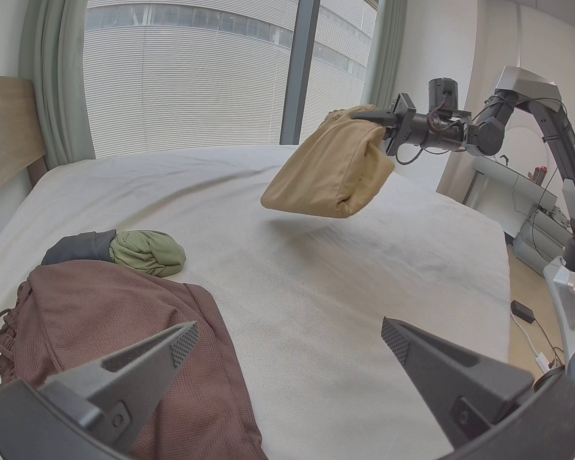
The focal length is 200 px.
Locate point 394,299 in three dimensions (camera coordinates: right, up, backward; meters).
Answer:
(0.186, -0.122, -0.305)

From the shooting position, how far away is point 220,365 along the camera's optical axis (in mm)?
183

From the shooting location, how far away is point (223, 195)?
527 millimetres

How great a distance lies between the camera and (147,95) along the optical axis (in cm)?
80.3

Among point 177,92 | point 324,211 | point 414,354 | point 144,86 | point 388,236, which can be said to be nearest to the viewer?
point 414,354

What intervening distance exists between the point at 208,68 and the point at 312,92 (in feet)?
2.62

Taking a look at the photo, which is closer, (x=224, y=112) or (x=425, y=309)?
(x=425, y=309)

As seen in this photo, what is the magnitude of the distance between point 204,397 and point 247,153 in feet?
3.44

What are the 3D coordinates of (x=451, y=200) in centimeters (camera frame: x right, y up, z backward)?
(92.0, 16.1, -88.9)

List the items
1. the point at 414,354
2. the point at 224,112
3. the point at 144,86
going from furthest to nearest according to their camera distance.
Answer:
the point at 224,112, the point at 144,86, the point at 414,354

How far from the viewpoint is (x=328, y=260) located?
374 millimetres

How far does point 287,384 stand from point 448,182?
257.6 cm

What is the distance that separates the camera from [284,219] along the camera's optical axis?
1.532 feet

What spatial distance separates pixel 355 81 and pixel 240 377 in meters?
2.12

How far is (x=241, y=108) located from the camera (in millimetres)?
1193

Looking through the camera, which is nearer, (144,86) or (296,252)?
(296,252)

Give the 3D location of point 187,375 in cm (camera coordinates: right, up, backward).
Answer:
(-9.9, -14.5, -15.4)

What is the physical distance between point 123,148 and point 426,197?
1.65m

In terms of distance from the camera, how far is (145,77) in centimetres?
74.0

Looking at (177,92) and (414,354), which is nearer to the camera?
(414,354)

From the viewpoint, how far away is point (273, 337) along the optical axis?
0.759 ft

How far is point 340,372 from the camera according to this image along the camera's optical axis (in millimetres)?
198

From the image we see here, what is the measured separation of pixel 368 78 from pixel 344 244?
6.093 feet
